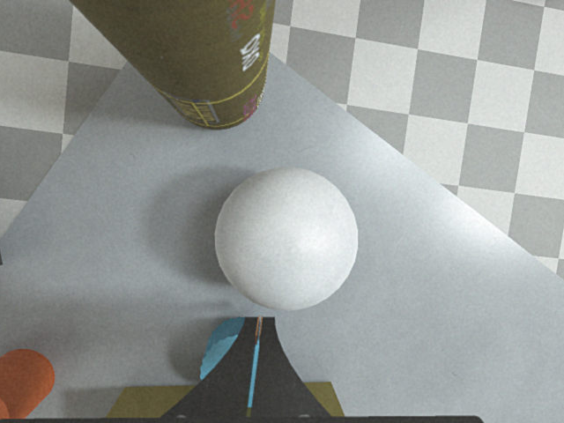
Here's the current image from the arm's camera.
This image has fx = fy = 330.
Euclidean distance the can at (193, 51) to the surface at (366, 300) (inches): 7
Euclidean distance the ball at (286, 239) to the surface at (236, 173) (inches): 3
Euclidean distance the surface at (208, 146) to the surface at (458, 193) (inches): 6
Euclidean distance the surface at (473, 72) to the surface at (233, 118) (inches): 6
